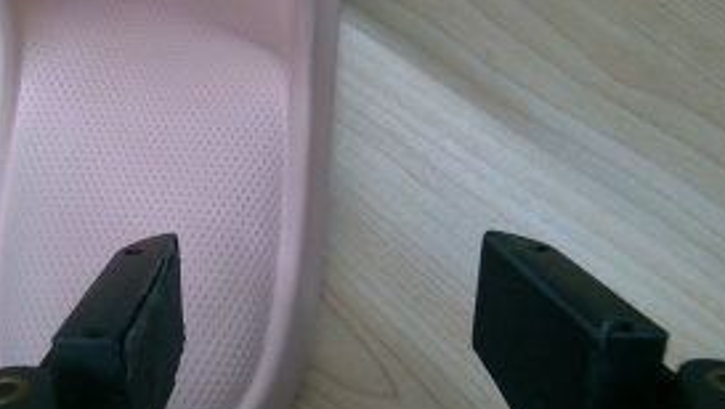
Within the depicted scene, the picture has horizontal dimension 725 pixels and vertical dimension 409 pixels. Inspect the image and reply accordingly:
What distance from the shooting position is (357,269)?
169 millimetres

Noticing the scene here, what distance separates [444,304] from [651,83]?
99mm

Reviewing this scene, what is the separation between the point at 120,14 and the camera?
0.498 ft

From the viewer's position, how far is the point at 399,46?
189 millimetres

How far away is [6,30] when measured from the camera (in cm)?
13.4

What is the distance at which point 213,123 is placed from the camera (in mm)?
144

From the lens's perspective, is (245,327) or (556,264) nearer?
(556,264)

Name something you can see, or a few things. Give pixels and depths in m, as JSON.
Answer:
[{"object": "insole", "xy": [147, 155], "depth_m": 0.139}]

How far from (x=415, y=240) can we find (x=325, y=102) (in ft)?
0.160

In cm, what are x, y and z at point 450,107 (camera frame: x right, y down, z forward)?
(2.6, -3.0, 18.6)

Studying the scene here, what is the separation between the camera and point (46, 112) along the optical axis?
138 mm

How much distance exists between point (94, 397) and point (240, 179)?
0.089 meters

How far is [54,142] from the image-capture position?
0.136m

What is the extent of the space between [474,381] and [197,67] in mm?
115

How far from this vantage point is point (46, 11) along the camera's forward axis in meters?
0.145

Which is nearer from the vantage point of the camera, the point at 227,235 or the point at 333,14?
the point at 227,235

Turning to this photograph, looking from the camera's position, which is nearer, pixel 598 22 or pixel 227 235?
pixel 227 235

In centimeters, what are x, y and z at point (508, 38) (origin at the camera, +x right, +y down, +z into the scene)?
(4.6, -5.3, 19.5)
